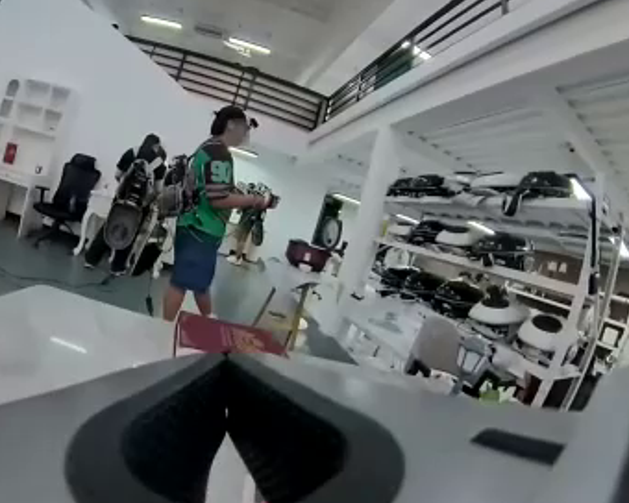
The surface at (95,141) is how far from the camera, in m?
2.481
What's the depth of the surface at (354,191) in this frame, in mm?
6696
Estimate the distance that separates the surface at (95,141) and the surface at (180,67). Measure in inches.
99.3
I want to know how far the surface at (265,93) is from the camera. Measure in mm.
4722
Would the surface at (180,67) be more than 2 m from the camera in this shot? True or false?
True.
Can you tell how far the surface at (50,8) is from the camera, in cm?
172.9
